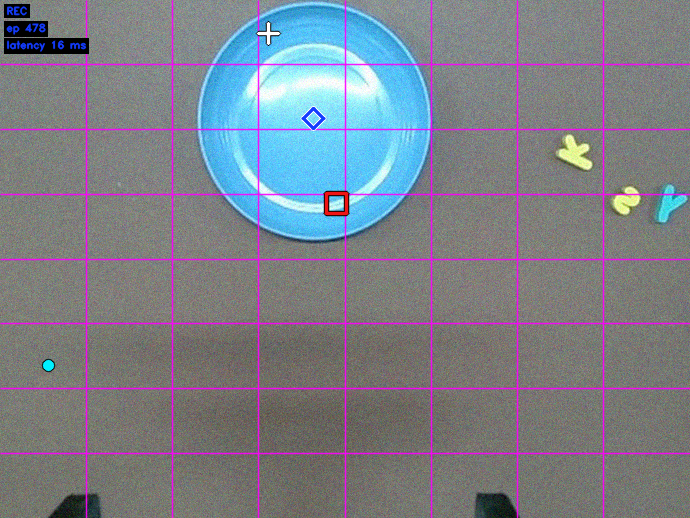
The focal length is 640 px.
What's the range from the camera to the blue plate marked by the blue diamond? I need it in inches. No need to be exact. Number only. 22
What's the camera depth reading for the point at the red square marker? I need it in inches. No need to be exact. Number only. 22
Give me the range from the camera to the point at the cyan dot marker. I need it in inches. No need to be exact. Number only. 23
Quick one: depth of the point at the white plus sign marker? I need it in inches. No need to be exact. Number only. 21
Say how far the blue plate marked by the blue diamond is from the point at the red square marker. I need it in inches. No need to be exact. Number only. 3
